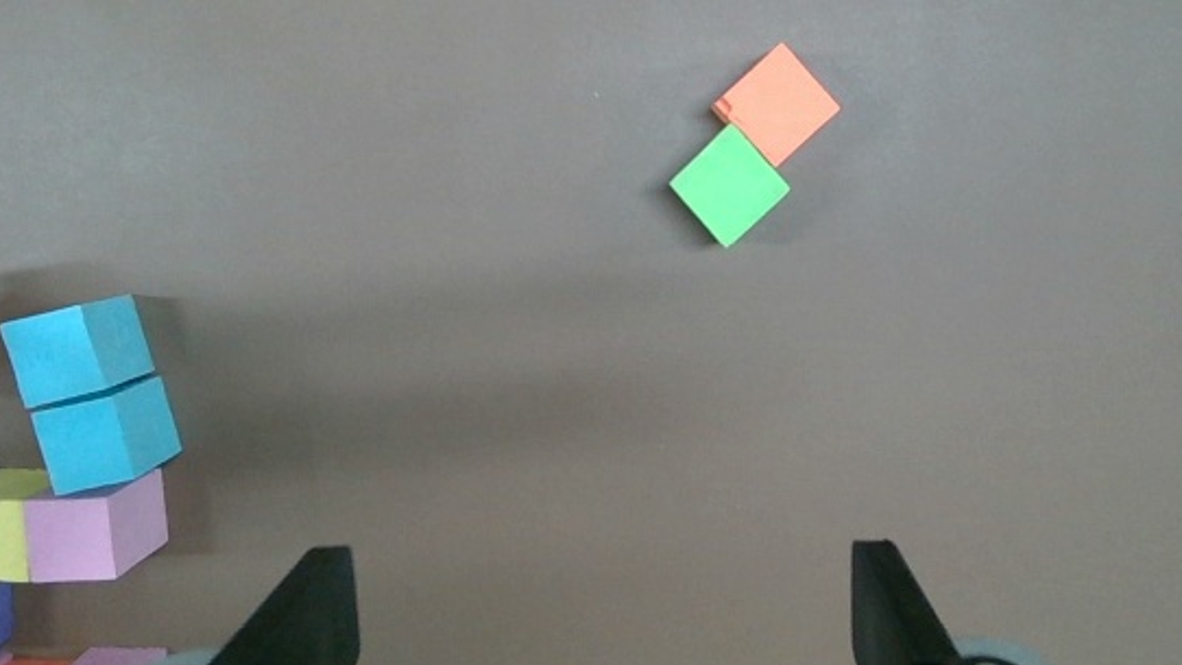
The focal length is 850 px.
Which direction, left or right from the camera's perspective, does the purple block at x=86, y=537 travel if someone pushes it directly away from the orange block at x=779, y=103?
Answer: left
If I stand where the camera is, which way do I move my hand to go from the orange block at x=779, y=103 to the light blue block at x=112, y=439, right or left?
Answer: left
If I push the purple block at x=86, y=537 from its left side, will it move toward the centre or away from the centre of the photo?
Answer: toward the centre
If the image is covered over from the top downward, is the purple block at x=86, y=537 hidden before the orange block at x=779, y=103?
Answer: no
